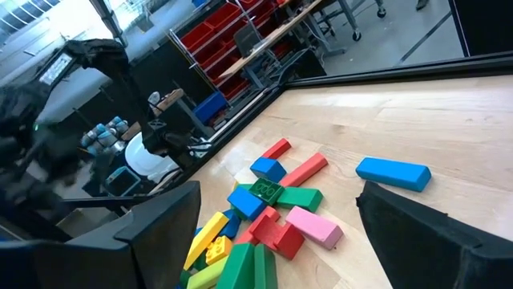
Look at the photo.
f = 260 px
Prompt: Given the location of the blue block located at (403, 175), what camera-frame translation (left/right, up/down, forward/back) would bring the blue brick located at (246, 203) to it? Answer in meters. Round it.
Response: 0.17 m right, 0.05 m up and 0.12 m back

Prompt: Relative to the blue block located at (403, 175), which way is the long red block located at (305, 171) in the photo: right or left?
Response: Left

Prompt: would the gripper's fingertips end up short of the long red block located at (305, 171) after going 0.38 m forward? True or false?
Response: False

